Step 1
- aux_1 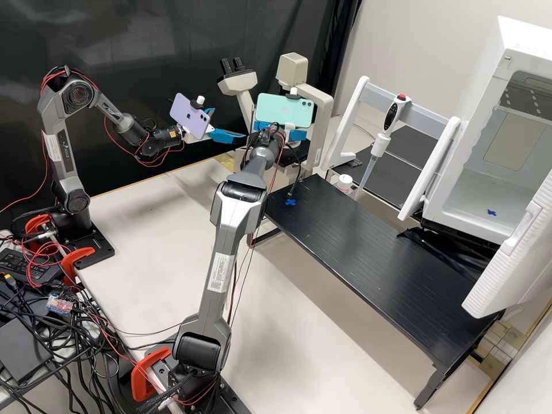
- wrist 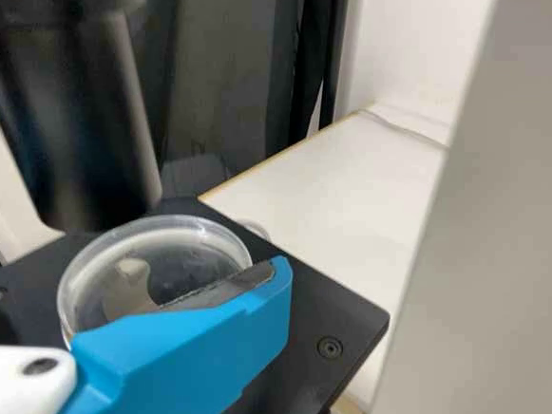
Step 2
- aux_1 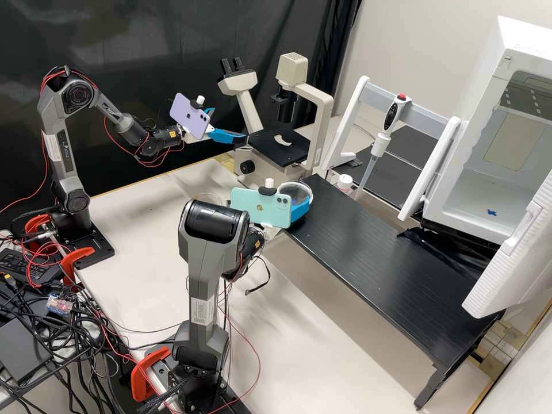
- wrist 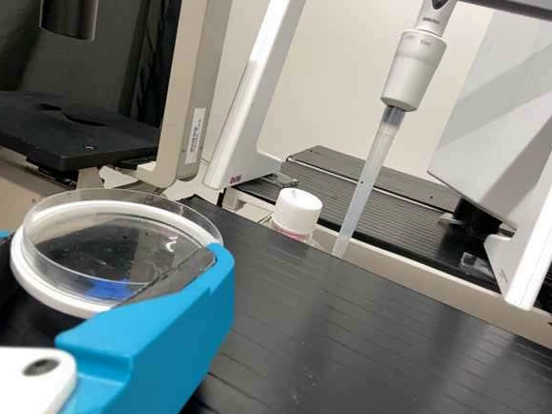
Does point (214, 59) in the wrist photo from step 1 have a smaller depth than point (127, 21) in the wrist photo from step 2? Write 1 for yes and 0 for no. 1
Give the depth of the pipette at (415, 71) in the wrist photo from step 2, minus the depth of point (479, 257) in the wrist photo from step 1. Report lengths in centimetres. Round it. 29
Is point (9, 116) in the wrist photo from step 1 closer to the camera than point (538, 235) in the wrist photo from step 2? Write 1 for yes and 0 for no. 1
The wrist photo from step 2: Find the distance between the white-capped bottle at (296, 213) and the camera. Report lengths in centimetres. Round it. 34
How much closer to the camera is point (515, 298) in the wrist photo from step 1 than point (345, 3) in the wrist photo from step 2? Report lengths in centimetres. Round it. 98
